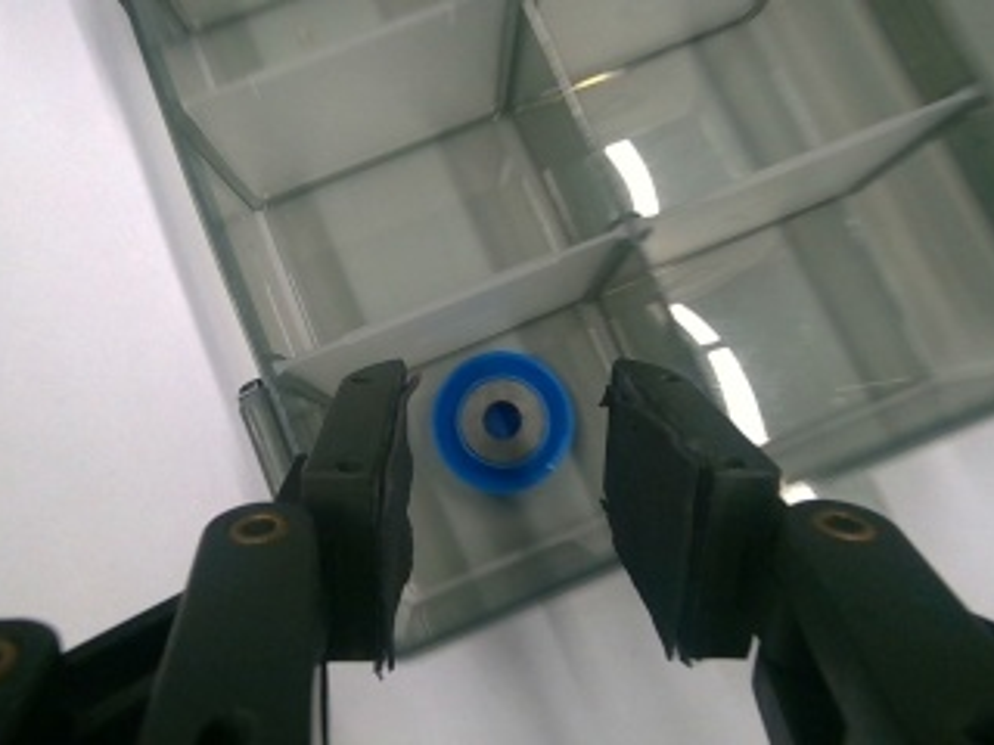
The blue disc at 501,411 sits 5.5 inches from the camera.
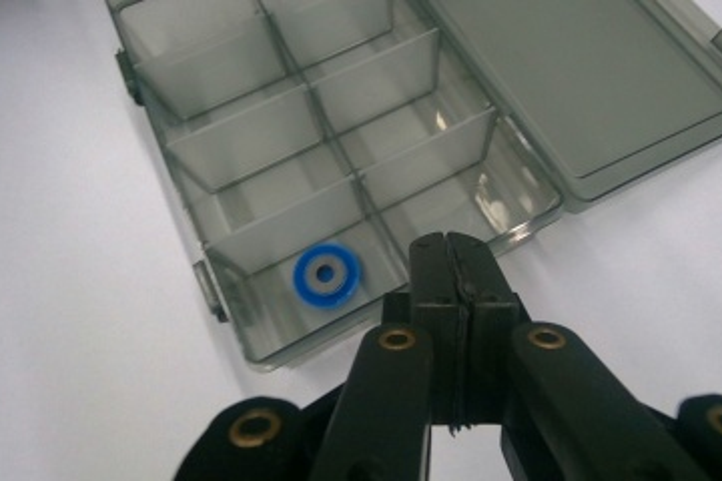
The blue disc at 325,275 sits 7.6 inches from the camera.
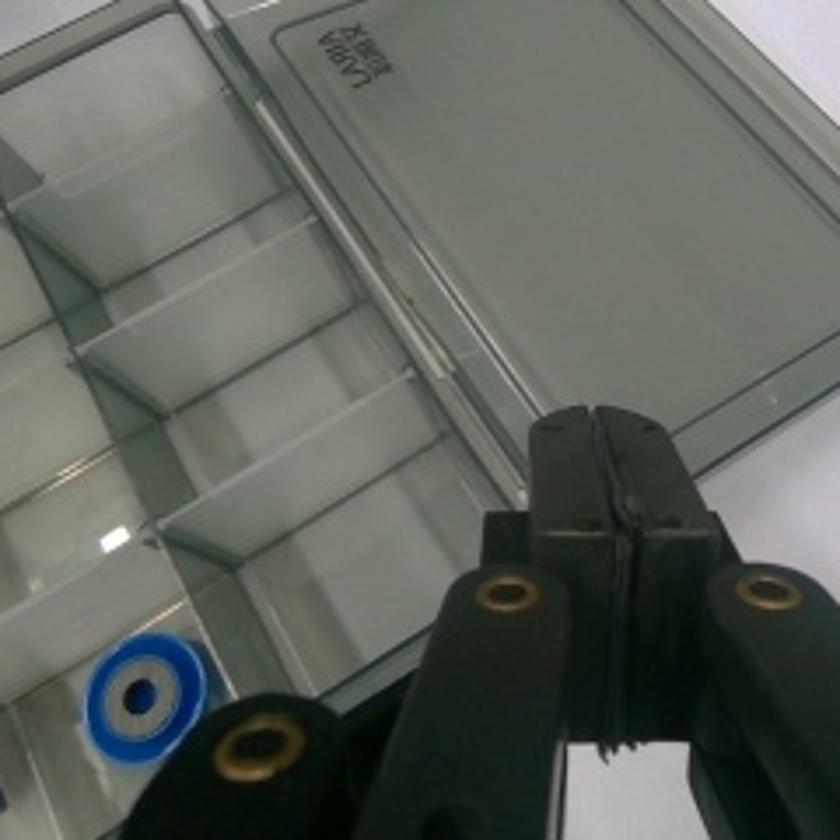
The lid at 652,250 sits 8.6 inches from the camera.
